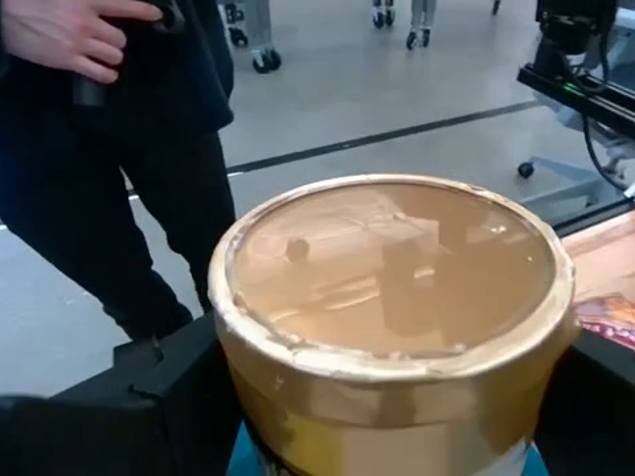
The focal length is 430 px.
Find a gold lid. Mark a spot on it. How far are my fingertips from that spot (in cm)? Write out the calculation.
Where the fingertips would meet: at (381, 312), depth ≈ 10.9 cm
Gold lid: at (353, 251), depth ≈ 8.8 cm
Ahead = object depth - fingertip depth = 8.8 - 10.9 = -2.1 cm
Right of the fingertips ≈ -0.8 cm
Down from the fingertips ≈ -1.6 cm
Straight-line distance = √(ahead² + right² + down²) = √((-2.1)² + (-0.8)² + (-1.6)²) = 2.8 cm
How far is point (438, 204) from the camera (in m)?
0.097
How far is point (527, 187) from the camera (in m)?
1.844
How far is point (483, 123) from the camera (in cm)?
227.3
